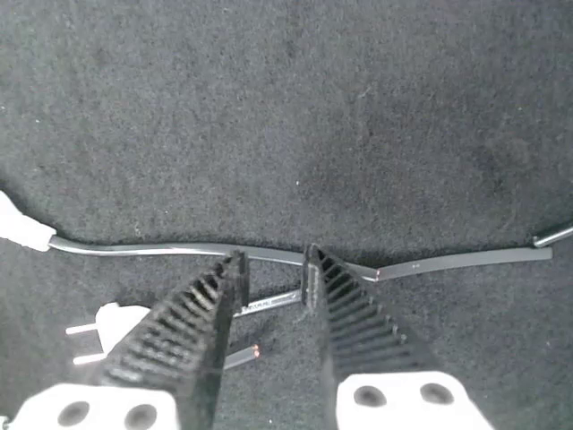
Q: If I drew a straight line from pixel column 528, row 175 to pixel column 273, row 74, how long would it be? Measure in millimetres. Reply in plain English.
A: Just about 91 mm.
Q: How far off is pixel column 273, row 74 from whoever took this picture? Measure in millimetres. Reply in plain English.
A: About 140 mm.
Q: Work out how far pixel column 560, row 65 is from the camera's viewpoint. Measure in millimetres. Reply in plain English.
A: Approximately 128 mm.
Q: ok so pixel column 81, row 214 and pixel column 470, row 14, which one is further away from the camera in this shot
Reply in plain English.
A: I think pixel column 81, row 214.
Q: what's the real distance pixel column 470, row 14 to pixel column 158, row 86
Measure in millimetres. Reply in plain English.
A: My estimate is 107 mm.
